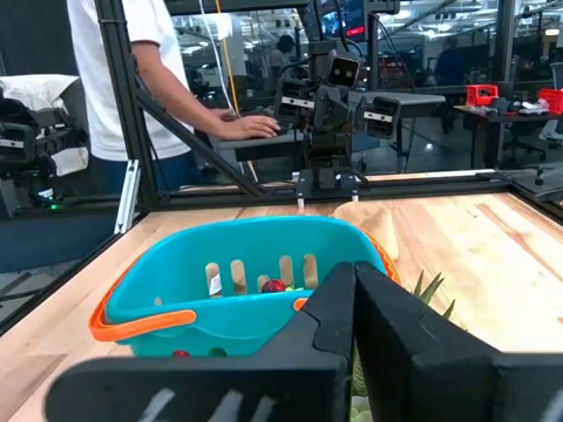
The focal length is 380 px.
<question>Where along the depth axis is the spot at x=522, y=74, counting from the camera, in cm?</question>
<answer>Depth: 354 centimeters.</answer>
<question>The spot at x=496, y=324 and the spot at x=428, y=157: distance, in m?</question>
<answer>~3.62 meters</answer>
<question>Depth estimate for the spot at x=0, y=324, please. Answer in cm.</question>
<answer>Close to 45 centimeters.</answer>
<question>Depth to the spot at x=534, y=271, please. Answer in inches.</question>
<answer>It's about 17 inches away.</answer>
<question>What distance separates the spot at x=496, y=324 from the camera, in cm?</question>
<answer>Looks like 36 centimeters.</answer>
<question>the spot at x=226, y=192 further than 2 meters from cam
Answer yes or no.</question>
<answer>No.</answer>
